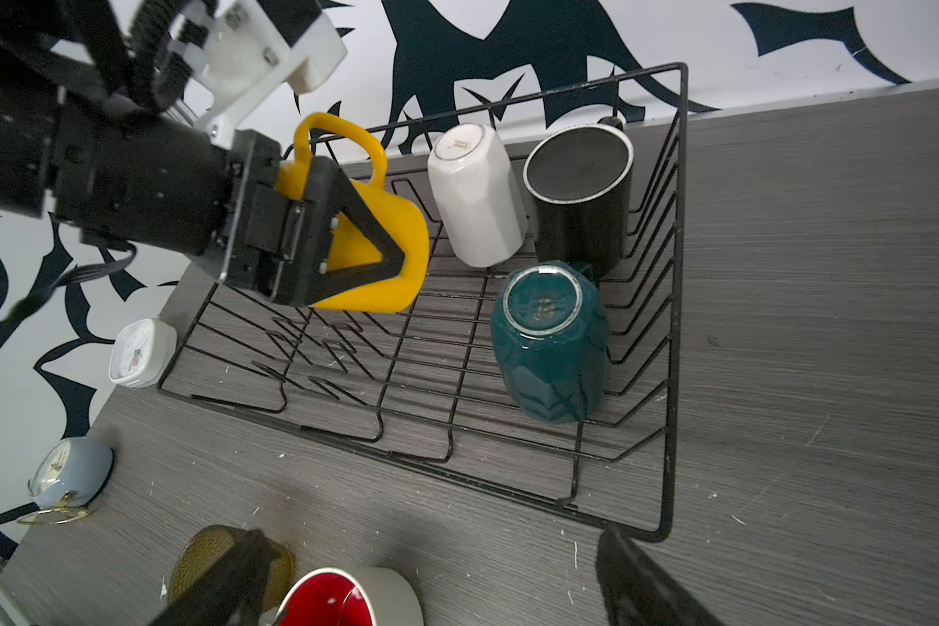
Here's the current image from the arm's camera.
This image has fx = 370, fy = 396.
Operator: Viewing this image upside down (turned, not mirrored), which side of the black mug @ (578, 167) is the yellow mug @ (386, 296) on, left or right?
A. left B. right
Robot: B
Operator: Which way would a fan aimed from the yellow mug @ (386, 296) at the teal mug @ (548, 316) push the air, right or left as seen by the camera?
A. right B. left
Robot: A
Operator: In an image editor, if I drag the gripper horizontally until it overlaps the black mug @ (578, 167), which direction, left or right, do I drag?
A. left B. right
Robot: B
